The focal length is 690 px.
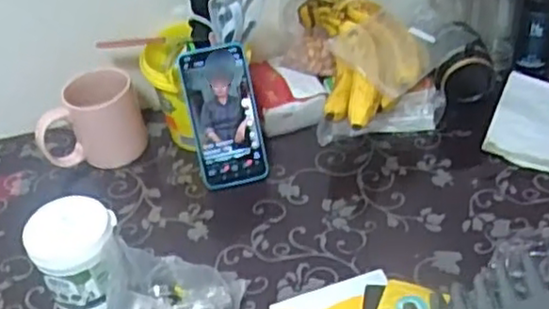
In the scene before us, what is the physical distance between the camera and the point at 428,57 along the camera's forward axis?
862mm

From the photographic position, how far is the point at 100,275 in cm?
67.7

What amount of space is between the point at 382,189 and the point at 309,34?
9.57 inches

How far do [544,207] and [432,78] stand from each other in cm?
21.4

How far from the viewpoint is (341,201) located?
80.8 centimetres

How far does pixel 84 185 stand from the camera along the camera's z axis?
890mm

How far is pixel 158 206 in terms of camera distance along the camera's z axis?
2.739ft

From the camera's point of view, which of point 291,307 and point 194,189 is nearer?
point 291,307

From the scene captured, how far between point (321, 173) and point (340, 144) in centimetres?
6.2

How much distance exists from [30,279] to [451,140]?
1.730 ft

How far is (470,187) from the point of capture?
0.800 metres

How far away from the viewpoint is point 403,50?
85.2cm

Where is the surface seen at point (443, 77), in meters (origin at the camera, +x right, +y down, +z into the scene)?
(0.211, -0.096, 0.853)

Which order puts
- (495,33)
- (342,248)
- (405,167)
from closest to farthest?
(342,248)
(405,167)
(495,33)

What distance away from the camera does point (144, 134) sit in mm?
917

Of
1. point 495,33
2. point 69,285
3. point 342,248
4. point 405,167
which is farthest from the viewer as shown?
point 495,33

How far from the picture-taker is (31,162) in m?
0.928

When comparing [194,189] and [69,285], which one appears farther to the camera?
[194,189]

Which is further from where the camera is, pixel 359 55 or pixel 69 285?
pixel 359 55

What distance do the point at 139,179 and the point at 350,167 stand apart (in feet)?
0.875

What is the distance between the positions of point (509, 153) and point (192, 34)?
0.423 m

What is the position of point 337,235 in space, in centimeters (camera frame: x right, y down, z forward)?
(7.1, 9.2, 77.0)

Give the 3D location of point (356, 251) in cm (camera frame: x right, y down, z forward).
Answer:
(9.0, 10.6, 74.8)
